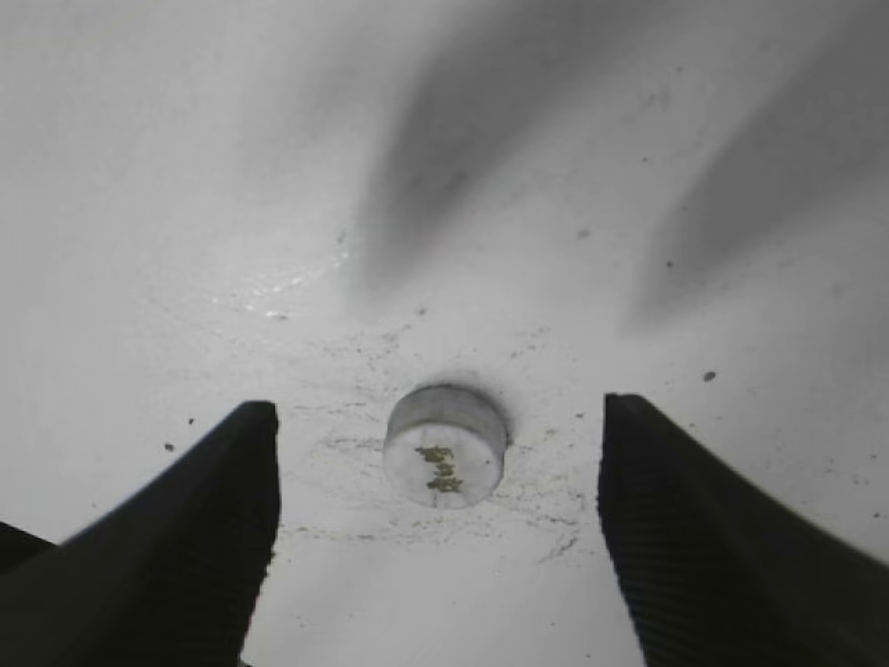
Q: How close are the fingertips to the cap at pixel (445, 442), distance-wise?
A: 35 millimetres
